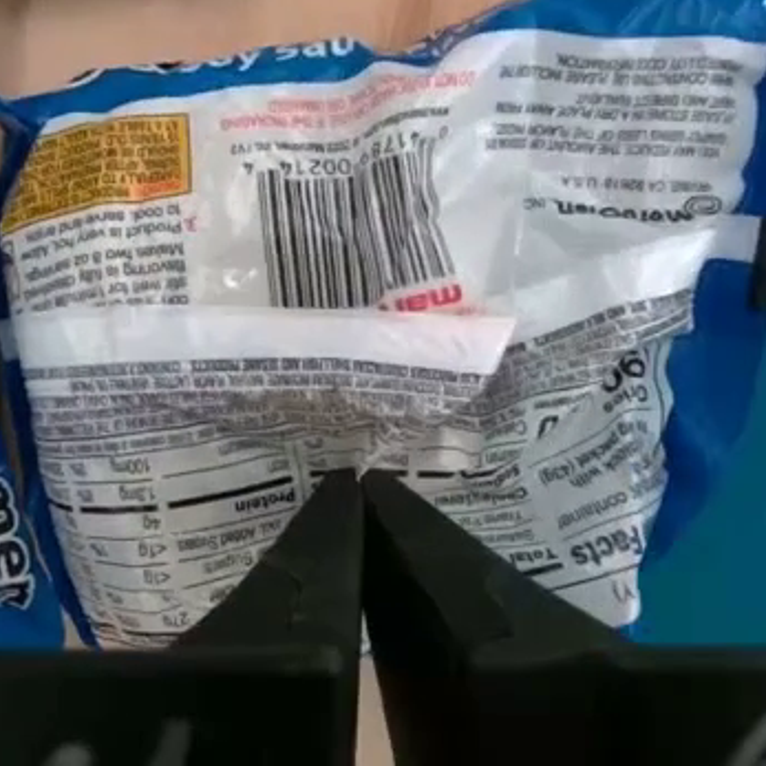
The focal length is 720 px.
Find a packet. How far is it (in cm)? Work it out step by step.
Position in the image: (369, 261)
Edges: (15, 346), (746, 289)
Span in the image = sqrt((746 - 15)**2 + (346 - 289)**2) = 733 px
Actual span ~ 10.9 cm
Depth = focal length * actual span / span in the image = 720 * 10.9 / 733 = 10.7 cm
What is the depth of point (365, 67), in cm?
10.7
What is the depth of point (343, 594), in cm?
6.7
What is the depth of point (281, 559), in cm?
7.4
